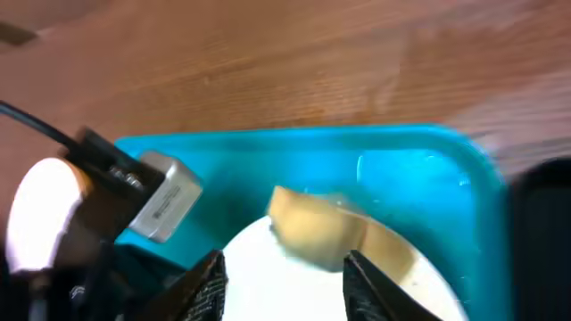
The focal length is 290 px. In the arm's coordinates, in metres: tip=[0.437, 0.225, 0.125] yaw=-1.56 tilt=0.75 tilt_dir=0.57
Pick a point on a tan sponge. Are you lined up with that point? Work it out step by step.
Tan sponge: at (312, 234)
Spot straight below the gripper: (349, 243)
Error right in the picture ≈ -0.021 m
Error up in the picture ≈ 0.004 m
Picture right, in the arm's axes = (cos(yaw), sin(yaw)) = (cos(-1.56), sin(-1.56)) = (0.011, -1.000)
Picture up, in the arm's axes = (-sin(yaw), cos(yaw)) = (1.000, 0.011)
Move = error right × picture right + error up × picture up = -0.021 × (0.011, -1.000) + 0.004 × (1.000, 0.011) = (0.004, 0.021) m
Target = tip + move = (0.437, 0.225) + (0.004, 0.021) = (0.441, 0.246) m
Distance to move = √(0.004² + 0.021²) = 0.021 m
Lined up (within 0.02 m)? 0.021 ≥ 0.02, so no
